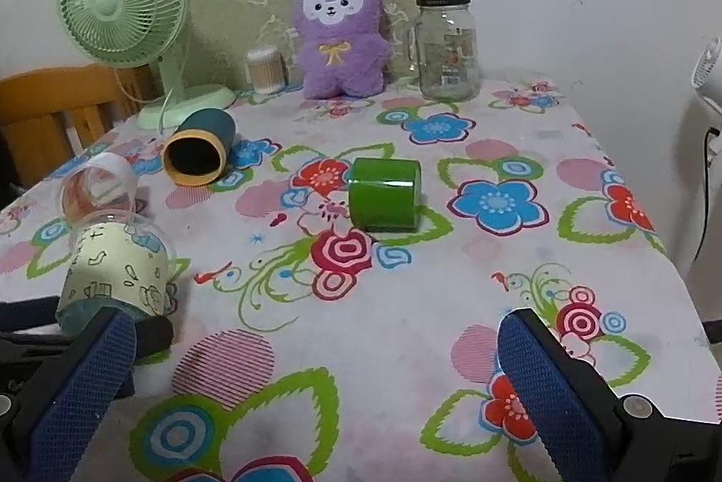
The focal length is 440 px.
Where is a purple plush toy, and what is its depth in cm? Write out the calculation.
Pixel: (337, 13)
Endpoints: (299, 34), (380, 21)
Span in pixels = √((380 - 299)² + (34 - 21)²) = 82 px
Actual span ≈ 12.1 cm
Distance = focal length · actual span / span in pixels = 440 · 12.1 / 82 = 64.9 cm
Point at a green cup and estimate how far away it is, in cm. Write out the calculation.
Pixel: (384, 189)
Endpoints: (348, 194), (420, 194)
Span in pixels = 420 - 348 = 72 px
Actual span ≈ 4.9 cm
Distance = focal length · actual span / span in pixels = 440 · 4.9 / 72 = 29.9 cm
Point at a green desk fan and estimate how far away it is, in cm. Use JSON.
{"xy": [124, 9], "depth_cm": 53.4}
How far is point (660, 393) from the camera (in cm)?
14.9
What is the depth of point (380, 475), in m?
0.158
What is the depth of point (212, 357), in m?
0.236
